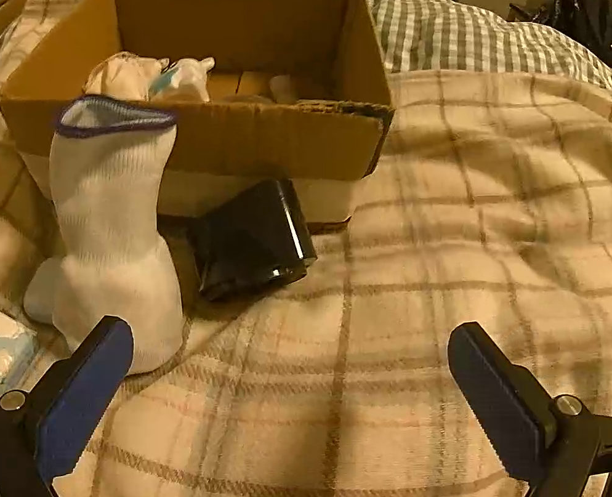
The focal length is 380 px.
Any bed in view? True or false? true
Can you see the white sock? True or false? true
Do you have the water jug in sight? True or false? false
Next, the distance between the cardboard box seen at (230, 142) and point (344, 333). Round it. approx. 10cm
